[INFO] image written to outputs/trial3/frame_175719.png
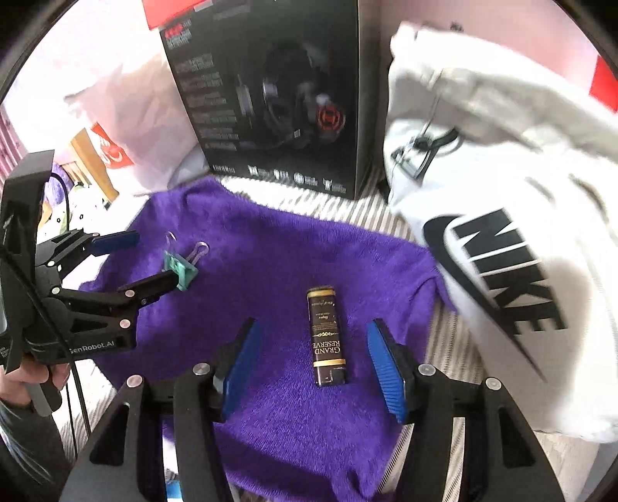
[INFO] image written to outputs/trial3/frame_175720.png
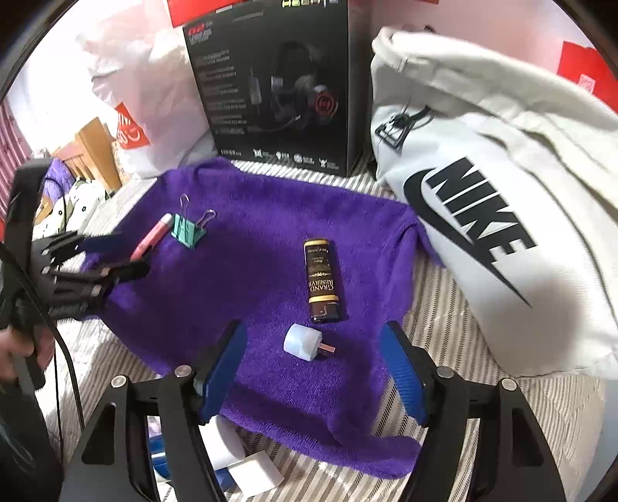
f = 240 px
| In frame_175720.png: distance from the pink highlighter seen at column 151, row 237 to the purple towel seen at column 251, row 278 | 149 millimetres |
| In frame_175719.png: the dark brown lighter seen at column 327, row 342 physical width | 22 millimetres |
